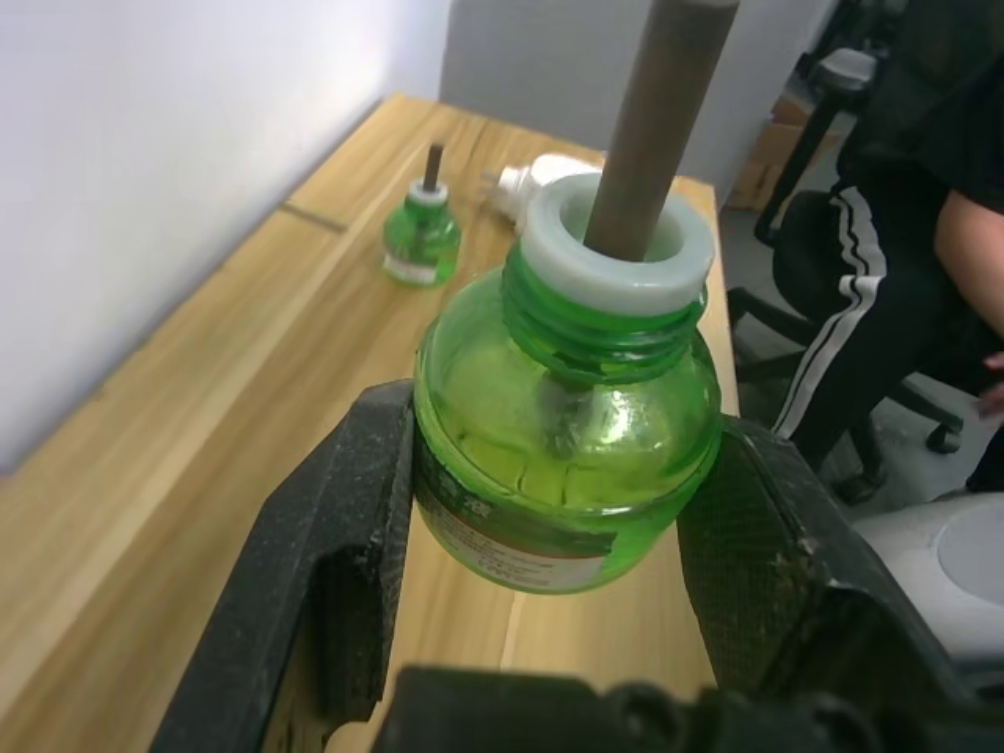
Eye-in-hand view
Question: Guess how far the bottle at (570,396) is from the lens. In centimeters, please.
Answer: I'd say 7.4 centimeters.

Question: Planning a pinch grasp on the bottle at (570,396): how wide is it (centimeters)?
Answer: 4.0 centimeters, roughly.

